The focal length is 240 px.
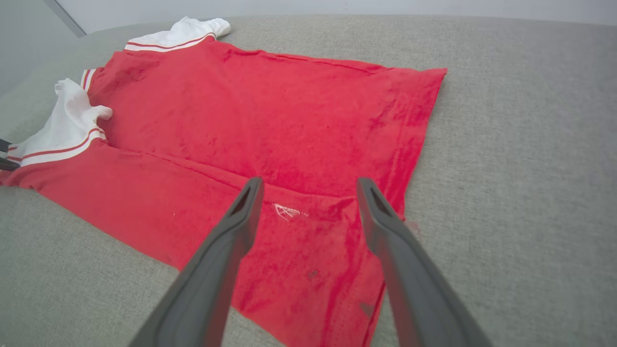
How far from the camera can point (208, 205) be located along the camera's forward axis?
0.18 metres

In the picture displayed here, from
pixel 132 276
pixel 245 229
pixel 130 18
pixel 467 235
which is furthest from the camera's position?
pixel 130 18

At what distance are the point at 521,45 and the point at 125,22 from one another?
98.2cm

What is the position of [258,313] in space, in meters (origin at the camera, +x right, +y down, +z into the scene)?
(-0.030, 0.089, 0.142)

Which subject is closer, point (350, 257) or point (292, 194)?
point (350, 257)

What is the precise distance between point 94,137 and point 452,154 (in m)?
0.33

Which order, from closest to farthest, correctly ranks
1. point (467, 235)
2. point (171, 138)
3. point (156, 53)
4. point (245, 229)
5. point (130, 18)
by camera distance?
point (245, 229) < point (467, 235) < point (171, 138) < point (156, 53) < point (130, 18)

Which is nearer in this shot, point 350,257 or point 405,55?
point 350,257

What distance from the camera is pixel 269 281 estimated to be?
146 mm

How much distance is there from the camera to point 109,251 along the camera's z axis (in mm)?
188

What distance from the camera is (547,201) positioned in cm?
14.5

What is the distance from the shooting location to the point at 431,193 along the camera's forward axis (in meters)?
0.16

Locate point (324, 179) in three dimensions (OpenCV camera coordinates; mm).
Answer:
(13, 7, 176)

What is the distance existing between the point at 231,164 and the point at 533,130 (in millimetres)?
241

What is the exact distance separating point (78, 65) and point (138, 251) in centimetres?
42.3

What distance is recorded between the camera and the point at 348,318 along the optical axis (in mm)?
132

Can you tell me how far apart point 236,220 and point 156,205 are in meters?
0.15

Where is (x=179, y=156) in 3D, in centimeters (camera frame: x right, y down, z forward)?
(-11.8, -1.2, 21.6)

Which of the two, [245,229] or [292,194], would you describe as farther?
[292,194]

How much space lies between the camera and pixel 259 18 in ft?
1.21

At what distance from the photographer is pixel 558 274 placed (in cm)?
12.5

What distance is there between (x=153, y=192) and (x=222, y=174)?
66 millimetres

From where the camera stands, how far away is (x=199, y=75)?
28.5cm
